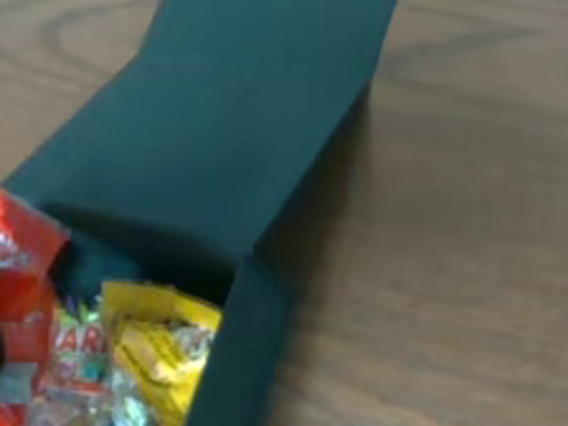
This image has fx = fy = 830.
[request] How far away does the surface at (417, 188) sit from the point where this was shot in cm? Reply in plain English.
[reply] The surface at (417, 188) lies at roughly 54.0 cm from the camera.
[request] How far is the surface at (206, 295) located from the surface at (229, 115) in cm? Reply in plain English.
[reply] Between the surface at (206, 295) and the surface at (229, 115), the distance is 13.5 cm.
[request] what depth is the surface at (267, 315) at
In cm, please. Reply in plain English.
[reply] Along the camera's viewing axis, the surface at (267, 315) is 50.1 cm out.
[request] Looking at this photo, what's the depth of the surface at (102, 64) in cm? Reply in plain English.
[reply] In camera coordinates, the surface at (102, 64) has a depth of 68.4 cm.
[request] For this image, determine the depth of the surface at (229, 115). In cm, please. Reply in plain English.
[reply] Seen from the camera, the surface at (229, 115) lies at a depth of 57.6 cm.
[request] Using depth, how far is the surface at (267, 315) from the surface at (39, 153) in cm? Reply in plain English.
[reply] The surface at (267, 315) and the surface at (39, 153) are 20.8 cm apart.
